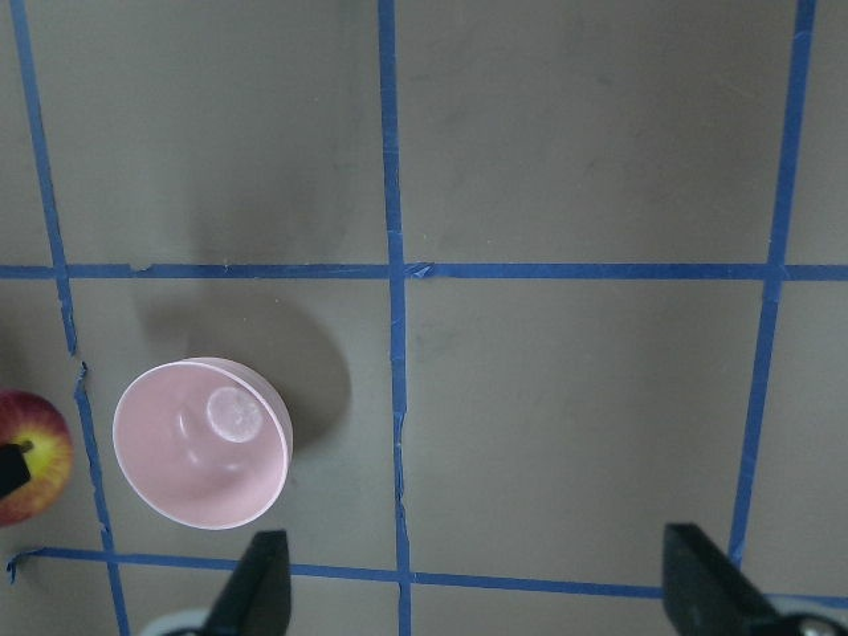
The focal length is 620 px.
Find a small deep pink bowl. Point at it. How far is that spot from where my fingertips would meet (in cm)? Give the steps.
Where the fingertips would meet: at (472, 541), depth: about 16.0 cm
Small deep pink bowl: at (202, 427), depth: about 46.1 cm
Ahead = object depth - fingertip depth = 46.1 - 16.0 = 30.1 cm
Right of the fingertips: about -18.0 cm
Down from the fingertips: about 2.3 cm
Total distance = sqrt(ahead^2 + right^2 + down^2) = sqrt(30.1^2 + (-18.0)^2 + 2.3^2) = 35.1 cm
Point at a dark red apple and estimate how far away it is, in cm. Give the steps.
Position in the image: (33, 429)
Edge pixels: (36, 395), (36, 513)
Span in pixels = 513 - 395 = 118 px
True span: about 6.9 cm
Depth = focal length * true span / span in pixels = 620 * 6.9 / 118 = 36.3 cm
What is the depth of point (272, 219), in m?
0.409
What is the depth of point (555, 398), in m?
0.416
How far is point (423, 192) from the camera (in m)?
0.391
